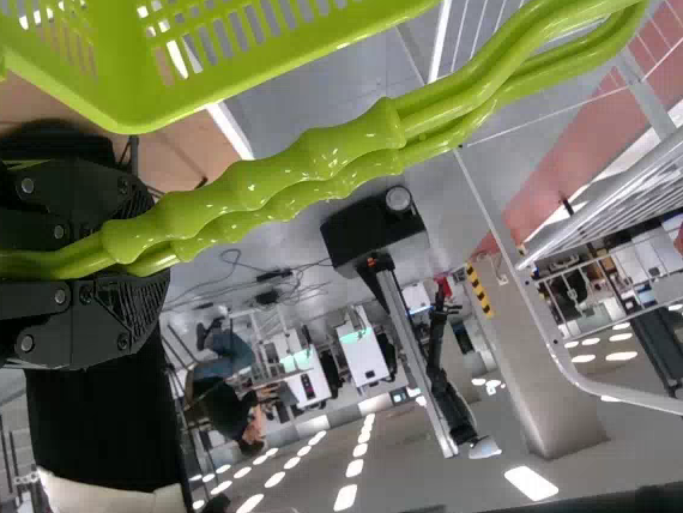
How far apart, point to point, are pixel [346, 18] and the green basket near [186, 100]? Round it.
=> about 0.13 m
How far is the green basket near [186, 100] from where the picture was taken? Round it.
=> about 0.35 m
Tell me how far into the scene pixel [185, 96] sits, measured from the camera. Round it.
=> about 0.35 m
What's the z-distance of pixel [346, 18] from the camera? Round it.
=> about 0.32 m
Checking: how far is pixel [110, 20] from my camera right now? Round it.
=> about 0.32 m
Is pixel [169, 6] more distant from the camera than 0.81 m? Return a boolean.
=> false
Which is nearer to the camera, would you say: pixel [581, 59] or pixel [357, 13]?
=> pixel [581, 59]
